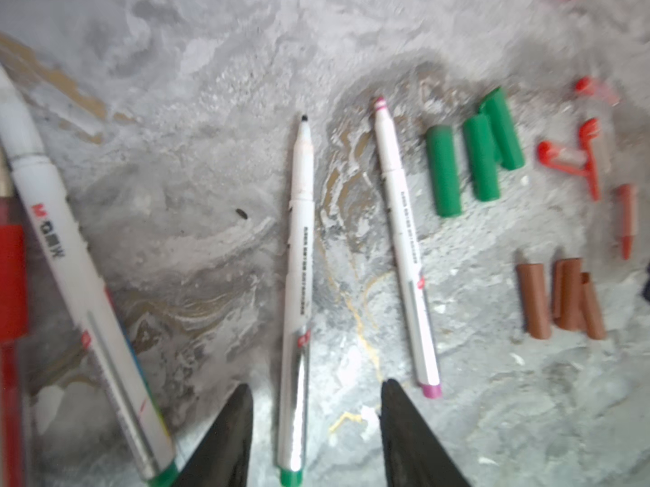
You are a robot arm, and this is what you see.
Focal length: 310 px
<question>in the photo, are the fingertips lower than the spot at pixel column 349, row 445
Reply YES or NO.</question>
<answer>NO.</answer>
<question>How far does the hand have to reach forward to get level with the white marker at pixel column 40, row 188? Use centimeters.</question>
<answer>1.7 cm.</answer>
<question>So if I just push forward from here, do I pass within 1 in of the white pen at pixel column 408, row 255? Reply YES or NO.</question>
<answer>NO.</answer>
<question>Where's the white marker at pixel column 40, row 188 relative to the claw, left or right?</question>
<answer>Left.</answer>
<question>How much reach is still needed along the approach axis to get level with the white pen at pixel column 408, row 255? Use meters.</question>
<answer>0.050 m.</answer>
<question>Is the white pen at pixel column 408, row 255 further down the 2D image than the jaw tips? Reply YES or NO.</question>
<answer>NO.</answer>
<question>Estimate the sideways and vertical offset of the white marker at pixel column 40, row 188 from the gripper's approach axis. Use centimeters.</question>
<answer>7.7 cm left, then 5.8 cm up.</answer>
